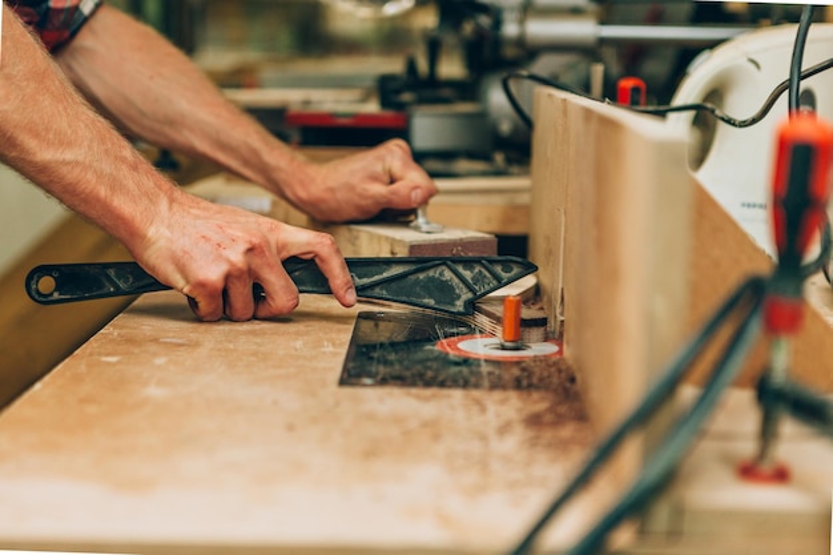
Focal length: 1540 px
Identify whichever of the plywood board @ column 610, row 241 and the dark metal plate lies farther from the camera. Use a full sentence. For the plywood board @ column 610, row 241 versus the dark metal plate, the deeper object is the dark metal plate.
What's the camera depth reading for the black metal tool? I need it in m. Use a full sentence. The estimated depth of the black metal tool from the camera is 1.151 meters.
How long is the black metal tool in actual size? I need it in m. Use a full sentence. From one end to the other, the black metal tool is roughly 0.383 meters.
